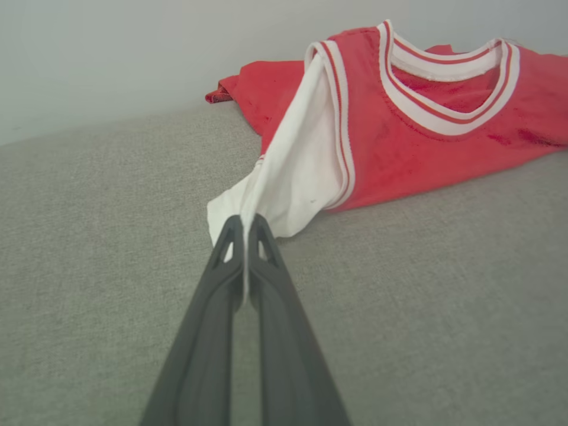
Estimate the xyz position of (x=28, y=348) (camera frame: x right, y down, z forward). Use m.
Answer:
(-0.141, 0.076, 0.144)

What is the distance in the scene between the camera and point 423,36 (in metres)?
0.51

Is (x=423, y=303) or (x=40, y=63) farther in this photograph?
(x=40, y=63)

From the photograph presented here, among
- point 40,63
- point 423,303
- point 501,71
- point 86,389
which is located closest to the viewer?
point 86,389

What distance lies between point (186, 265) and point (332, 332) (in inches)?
3.72

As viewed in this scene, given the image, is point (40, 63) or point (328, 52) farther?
point (40, 63)

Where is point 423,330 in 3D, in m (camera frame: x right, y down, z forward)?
(0.074, 0.063, 0.162)

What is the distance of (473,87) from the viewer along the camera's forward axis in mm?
255

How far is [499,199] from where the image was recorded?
219 mm

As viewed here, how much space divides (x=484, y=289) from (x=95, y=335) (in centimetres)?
22.3

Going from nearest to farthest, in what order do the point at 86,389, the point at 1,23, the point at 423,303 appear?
the point at 86,389 < the point at 423,303 < the point at 1,23

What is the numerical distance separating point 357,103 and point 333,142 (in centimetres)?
4.1

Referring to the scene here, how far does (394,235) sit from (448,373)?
0.266 feet

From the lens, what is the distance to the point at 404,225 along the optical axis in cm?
20.2

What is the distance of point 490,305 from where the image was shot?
172mm

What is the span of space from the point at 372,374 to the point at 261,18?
1.496 feet

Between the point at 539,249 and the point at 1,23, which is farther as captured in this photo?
the point at 1,23

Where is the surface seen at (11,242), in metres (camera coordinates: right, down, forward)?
(-0.195, 0.022, 0.185)

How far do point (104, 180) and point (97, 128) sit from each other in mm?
102

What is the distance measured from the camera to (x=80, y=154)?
0.25 metres

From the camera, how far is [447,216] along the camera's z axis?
0.681 feet

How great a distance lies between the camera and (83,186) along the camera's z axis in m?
0.22

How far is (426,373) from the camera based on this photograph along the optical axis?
150mm
